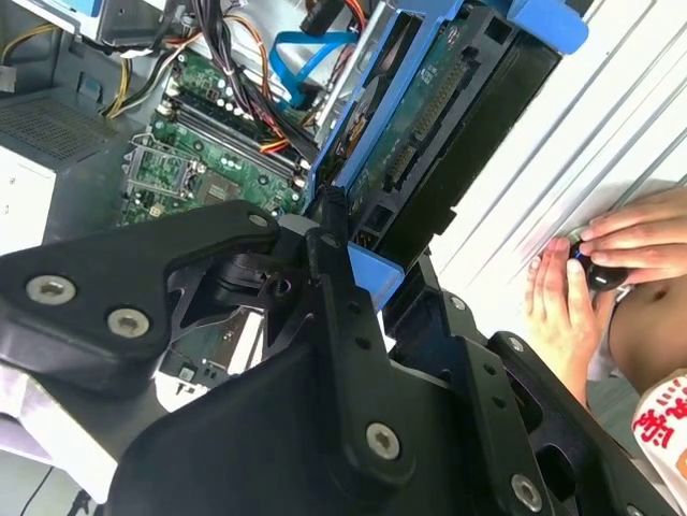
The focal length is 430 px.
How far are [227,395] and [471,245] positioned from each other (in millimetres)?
471

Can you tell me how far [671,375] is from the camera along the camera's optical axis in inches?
24.05

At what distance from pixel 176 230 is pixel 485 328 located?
1.738ft

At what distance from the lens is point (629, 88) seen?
41.3cm

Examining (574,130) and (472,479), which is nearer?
(472,479)

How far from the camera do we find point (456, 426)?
82 millimetres

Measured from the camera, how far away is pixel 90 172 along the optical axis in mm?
372

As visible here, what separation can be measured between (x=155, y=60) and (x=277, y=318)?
1.314 ft

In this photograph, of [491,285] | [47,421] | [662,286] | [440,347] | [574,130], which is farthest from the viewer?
[662,286]

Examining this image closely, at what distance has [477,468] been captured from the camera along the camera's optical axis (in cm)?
7.1

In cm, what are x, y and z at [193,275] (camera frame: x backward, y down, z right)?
(-9.5, 0.4, -3.3)

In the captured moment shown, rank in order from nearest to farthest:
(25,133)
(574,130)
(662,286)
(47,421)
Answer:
1. (47,421)
2. (25,133)
3. (574,130)
4. (662,286)

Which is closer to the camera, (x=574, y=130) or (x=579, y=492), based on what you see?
(x=579, y=492)

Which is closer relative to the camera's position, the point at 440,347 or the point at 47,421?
the point at 47,421

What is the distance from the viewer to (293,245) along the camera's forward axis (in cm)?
11.8

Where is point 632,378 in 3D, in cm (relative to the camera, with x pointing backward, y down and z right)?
(-68.1, 19.9, 47.1)

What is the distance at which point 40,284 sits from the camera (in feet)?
0.211

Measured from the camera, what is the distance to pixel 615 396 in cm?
176.6

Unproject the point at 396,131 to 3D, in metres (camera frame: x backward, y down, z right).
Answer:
(-0.123, -0.036, 0.016)

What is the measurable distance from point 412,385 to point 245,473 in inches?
1.56

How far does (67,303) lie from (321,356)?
4.2 centimetres

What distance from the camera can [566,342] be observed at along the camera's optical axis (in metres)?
0.494

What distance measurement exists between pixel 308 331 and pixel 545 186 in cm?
45.0
